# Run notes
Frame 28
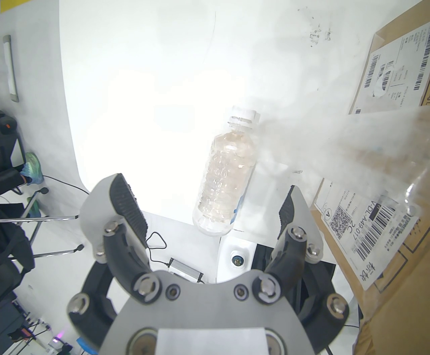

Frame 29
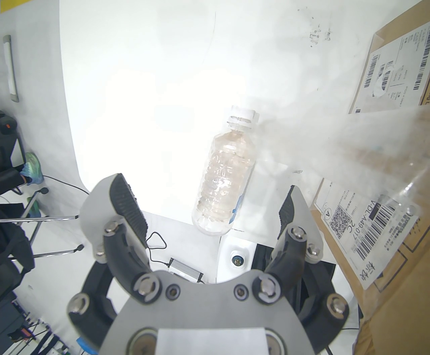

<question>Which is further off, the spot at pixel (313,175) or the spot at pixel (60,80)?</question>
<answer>spot at pixel (60,80)</answer>
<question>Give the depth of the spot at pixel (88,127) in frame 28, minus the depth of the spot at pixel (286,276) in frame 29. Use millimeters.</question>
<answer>238</answer>
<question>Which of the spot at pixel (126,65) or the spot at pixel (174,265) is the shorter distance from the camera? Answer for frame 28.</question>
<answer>spot at pixel (126,65)</answer>
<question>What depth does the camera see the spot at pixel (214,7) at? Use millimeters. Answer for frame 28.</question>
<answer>186</answer>
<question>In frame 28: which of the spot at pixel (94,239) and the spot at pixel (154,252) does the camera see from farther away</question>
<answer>spot at pixel (154,252)</answer>
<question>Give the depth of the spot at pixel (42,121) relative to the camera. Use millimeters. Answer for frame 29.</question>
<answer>1124</answer>
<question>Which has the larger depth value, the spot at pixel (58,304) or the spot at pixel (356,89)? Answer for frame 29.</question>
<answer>spot at pixel (58,304)</answer>
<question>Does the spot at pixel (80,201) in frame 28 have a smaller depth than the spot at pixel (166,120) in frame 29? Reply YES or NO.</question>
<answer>NO.</answer>
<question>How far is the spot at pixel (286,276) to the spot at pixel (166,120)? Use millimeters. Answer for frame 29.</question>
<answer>255</answer>
